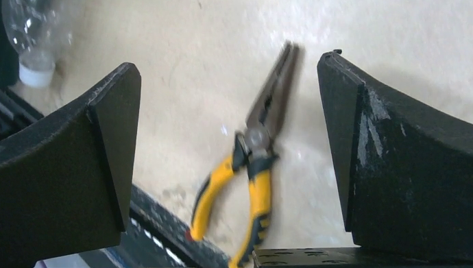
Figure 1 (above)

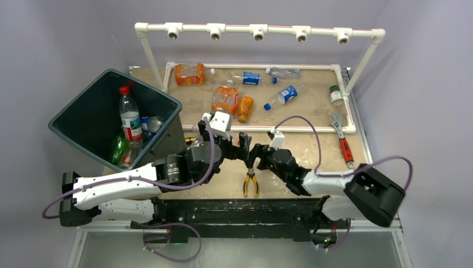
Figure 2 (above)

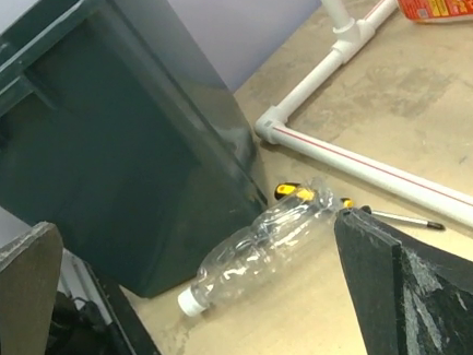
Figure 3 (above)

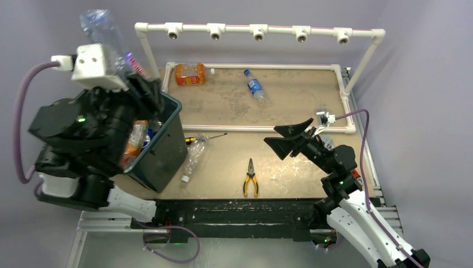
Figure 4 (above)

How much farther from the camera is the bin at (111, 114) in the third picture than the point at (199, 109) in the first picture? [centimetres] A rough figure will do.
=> 14 cm
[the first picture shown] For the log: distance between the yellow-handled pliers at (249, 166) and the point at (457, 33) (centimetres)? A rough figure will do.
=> 15 cm
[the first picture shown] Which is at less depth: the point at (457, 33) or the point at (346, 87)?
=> the point at (346, 87)
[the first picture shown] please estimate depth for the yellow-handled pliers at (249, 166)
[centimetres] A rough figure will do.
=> 21 cm
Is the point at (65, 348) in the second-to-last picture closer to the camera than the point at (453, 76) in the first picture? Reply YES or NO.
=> NO
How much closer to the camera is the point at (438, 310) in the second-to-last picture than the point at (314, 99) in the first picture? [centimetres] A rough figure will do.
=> 12 cm
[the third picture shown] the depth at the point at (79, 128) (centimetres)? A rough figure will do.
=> 41 cm
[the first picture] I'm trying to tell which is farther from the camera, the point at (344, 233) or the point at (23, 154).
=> the point at (344, 233)
